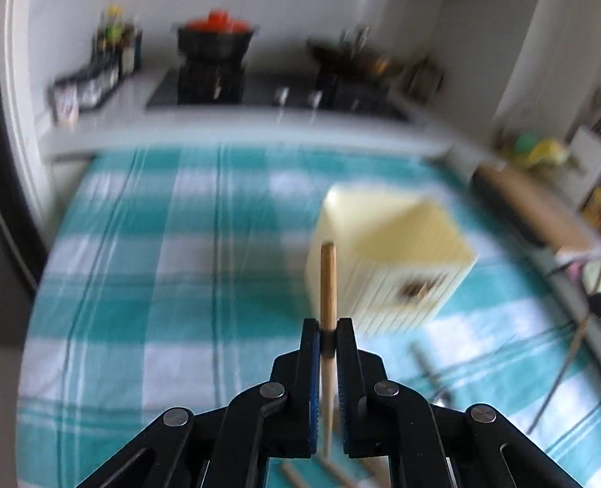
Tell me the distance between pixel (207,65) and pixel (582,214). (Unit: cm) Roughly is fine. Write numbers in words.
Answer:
One hundred twenty-five centimetres.
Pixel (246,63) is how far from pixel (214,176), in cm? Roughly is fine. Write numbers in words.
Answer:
Seventy-one centimetres.
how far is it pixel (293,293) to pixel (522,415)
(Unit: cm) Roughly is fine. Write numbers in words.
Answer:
Thirty-six centimetres.
